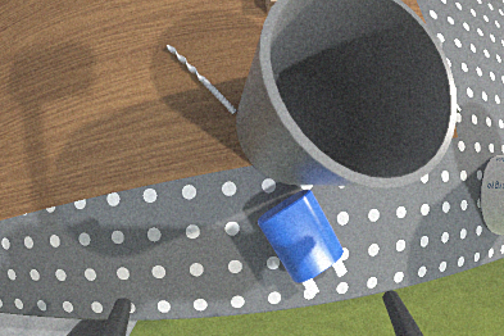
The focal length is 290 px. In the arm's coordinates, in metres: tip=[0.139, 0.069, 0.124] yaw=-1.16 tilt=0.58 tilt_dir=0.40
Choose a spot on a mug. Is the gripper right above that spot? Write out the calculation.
Mug: pixel (346, 90)
Where the gripper would land: (246, 258)
Offset right in the image ~ 0.058 m
Offset up in the image ~ 0.106 m
Image right, in the arm's axes = (cos(yaw), sin(yaw)) = (cos(-1.16), sin(-1.16)) = (0.399, -0.917)
Image up, in the arm's axes = (-sin(yaw), cos(yaw)) = (0.917, 0.399)
Move = offset right * image right + offset up * image up = 0.058 * (0.399, -0.917) + 0.106 * (0.917, 0.399) = (0.120, -0.011) m
Target = tip + move = (0.139, 0.069) + (0.120, -0.011) = (0.259, 0.058) m
Distance to move = sqrt(0.120**2 + (-0.011)**2) = 0.121 m
Lined up (within 0.02 m)? 0.121 >= 0.02, so no
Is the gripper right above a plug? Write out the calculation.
Plug: pixel (303, 238)
Where the gripper would land: (246, 258)
Offset right in the image ~ 0.028 m
Offset up in the image ~ 0.017 m
Image right, in the arm's axes = (cos(yaw), sin(yaw)) = (cos(-1.16), sin(-1.16)) = (0.399, -0.917)
Image up, in the arm's axes = (-sin(yaw), cos(yaw)) = (0.917, 0.399)
Move = offset right * image right + offset up * image up = 0.028 * (0.399, -0.917) + 0.017 * (0.917, 0.399) = (0.027, -0.019) m
Target = tip + move = (0.139, 0.069) + (0.027, -0.019) = (0.166, 0.050) m
Distance to move = sqrt(0.027**2 + (-0.019)**2) = 0.033 m
Lined up (within 0.02 m)? 0.033 >= 0.02, so no
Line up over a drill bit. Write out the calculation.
Drill bit: pixel (204, 81)
Where the gripper would land: (246, 258)
Offset right in the image ~ -0.028 m
Offset up in the image ~ 0.111 m
Image right, in the arm's axes = (cos(yaw), sin(yaw)) = (cos(-1.16), sin(-1.16)) = (0.399, -0.917)
Image up, in the arm's axes = (-sin(yaw), cos(yaw)) = (0.917, 0.399)
Move = offset right * image right + offset up * image up = -0.028 * (0.399, -0.917) + 0.111 * (0.917, 0.399) = (0.091, 0.070) m
Target = tip + move = (0.139, 0.069) + (0.091, 0.070) = (0.230, 0.139) m
Distance to move = sqrt(0.091**2 + 0.070**2) = 0.115 m
Lined up to begin with (within 0.02 m)? 0.115 >= 0.02, so no
